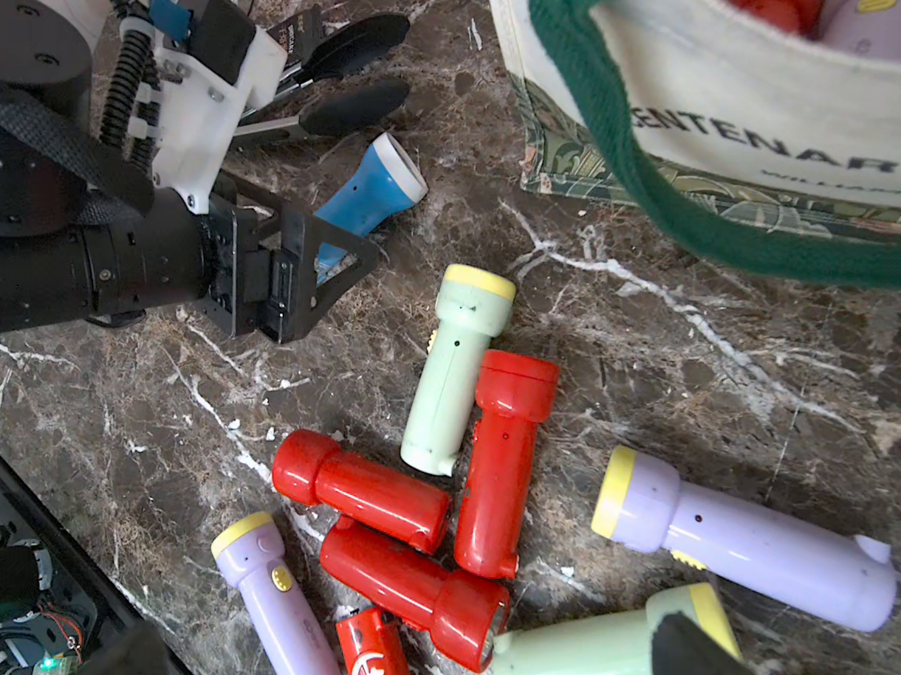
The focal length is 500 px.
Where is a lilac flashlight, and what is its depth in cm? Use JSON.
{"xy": [249, 546], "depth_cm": 34.3}
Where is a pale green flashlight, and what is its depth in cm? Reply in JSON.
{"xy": [476, 294], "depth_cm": 29.2}
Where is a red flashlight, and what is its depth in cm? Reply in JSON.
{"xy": [515, 389], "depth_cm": 27.8}
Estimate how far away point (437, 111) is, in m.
0.371
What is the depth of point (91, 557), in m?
0.467
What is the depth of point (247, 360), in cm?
41.7
